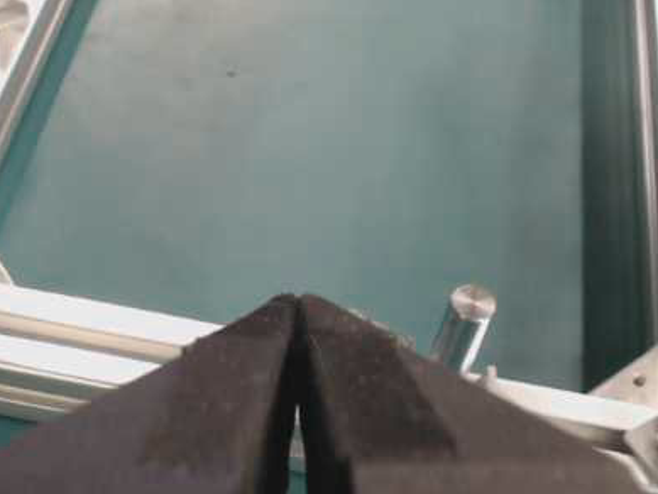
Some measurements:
### I'm wondering how far pixel (21, 220) is from pixel (581, 283).
[a] 0.10 m
[b] 0.20 m
[c] 0.42 m
[b] 0.20 m

### How far back from the lens is pixel (545, 286)?
[a] 0.20 m
[b] 0.39 m
[b] 0.39 m

### How far away from the viewer does pixel (286, 92) sit?
[a] 0.44 m
[b] 0.95 m
[c] 0.65 m
[a] 0.44 m

### For the log: distance between pixel (7, 378) and pixel (286, 92)?
[a] 0.39 m
[b] 0.18 m
[b] 0.18 m

### Relative to the camera, is pixel (462, 425) farther off than pixel (581, 283)?
[a] No
[b] Yes
[a] No

